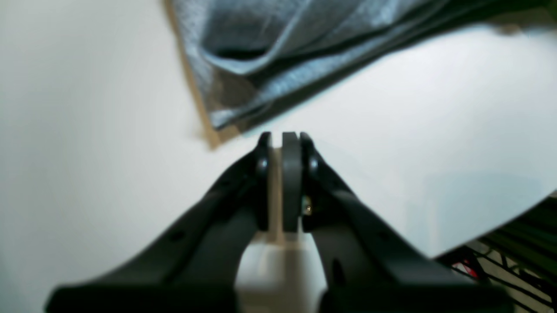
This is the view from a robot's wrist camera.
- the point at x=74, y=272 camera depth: 7 inches
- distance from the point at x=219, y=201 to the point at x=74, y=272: 7 inches
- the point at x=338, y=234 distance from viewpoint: 3 inches
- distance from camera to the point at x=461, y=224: 4 inches
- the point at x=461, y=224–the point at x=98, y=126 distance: 9 inches
